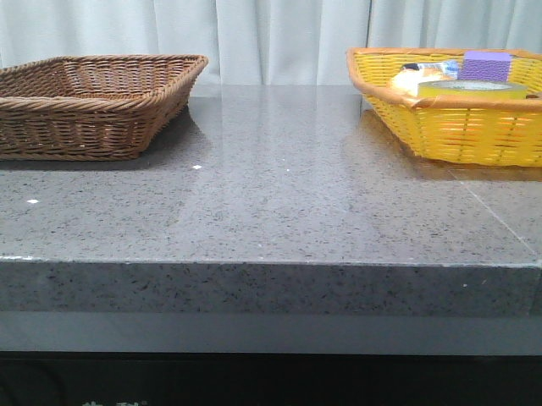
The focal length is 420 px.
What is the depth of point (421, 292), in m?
0.257
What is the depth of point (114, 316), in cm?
29.3
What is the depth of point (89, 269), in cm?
25.5
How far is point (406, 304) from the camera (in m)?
0.260
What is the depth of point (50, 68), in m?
0.622
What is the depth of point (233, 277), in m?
0.255
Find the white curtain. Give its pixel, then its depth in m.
(242, 42), 0.799 m
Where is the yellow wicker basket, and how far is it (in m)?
(498, 130), 0.345 m
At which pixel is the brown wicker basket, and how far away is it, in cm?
(62, 107), 35.1 cm
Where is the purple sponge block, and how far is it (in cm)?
(473, 66), 59.1 cm
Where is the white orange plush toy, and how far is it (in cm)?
(406, 81), 58.2 cm
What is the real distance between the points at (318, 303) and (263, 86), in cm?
66.4
